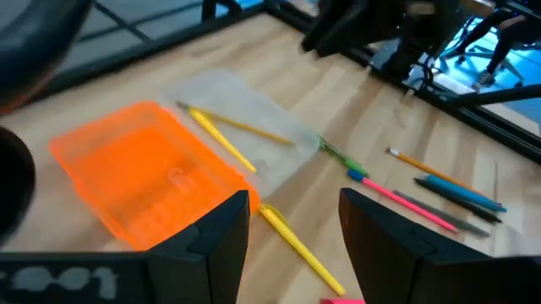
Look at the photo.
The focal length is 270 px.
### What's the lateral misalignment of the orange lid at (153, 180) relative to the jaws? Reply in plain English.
The lateral move that lines the hand up with the orange lid at (153, 180) is 15.4 cm left.

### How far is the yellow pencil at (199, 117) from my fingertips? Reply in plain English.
The gap from the gripper tips to the yellow pencil at (199, 117) is around 32.5 cm.

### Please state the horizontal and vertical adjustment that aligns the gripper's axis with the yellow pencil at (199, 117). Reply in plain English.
The sideways and vertical offset from the gripper's axis to the yellow pencil at (199, 117) is 11.8 cm left and 3.1 cm down.

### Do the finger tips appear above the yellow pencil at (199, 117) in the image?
No.

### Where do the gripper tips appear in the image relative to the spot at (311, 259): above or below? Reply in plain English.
The gripper tips appear above the spot at (311, 259) in the image.

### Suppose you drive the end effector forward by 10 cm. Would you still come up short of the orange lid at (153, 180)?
Yes

